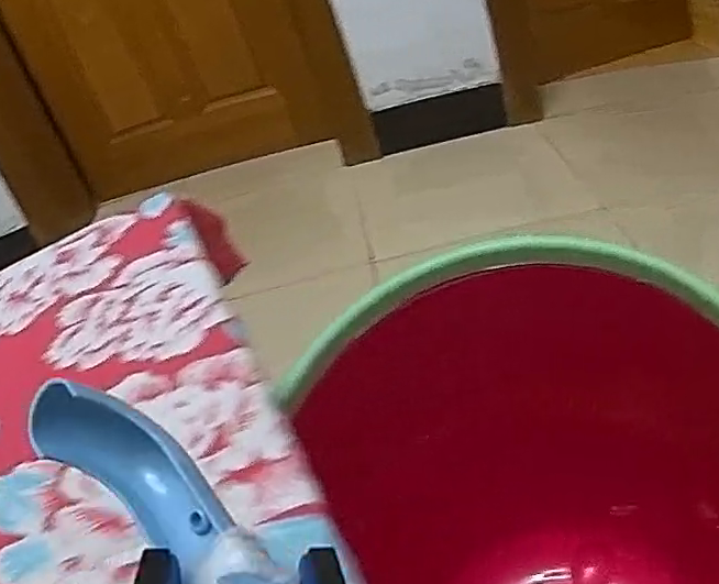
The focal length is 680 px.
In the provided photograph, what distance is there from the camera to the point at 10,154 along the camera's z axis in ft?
5.391

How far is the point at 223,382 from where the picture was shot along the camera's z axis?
0.912ft

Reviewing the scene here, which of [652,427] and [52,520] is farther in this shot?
[652,427]

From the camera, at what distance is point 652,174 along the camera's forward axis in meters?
1.393

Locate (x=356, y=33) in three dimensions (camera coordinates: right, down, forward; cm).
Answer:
(1.3, -62.9, 156.2)

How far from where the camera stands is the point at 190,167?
1.968 meters

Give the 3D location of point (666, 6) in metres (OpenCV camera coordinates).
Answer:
(1.050, -0.972, 1.949)

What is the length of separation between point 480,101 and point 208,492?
1683mm

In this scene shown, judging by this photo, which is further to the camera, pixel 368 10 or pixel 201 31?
pixel 201 31

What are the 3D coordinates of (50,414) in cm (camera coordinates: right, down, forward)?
(-6.5, 2.5, 13.0)

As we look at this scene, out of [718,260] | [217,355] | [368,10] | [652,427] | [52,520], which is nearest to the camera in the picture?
[52,520]

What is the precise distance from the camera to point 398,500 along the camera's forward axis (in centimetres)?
38.2

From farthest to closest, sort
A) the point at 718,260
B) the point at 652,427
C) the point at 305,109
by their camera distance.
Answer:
the point at 305,109
the point at 718,260
the point at 652,427

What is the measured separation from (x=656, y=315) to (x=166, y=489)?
0.837 feet

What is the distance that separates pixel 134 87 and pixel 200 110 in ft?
0.672

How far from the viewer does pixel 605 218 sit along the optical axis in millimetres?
1298

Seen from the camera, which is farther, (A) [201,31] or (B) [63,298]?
(A) [201,31]

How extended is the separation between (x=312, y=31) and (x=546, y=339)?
1.381m

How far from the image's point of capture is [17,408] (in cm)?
30.2

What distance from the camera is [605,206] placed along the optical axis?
4.365 feet

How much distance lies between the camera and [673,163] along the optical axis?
4.637 ft

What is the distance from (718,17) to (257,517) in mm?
2661

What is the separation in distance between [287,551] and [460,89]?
1616mm
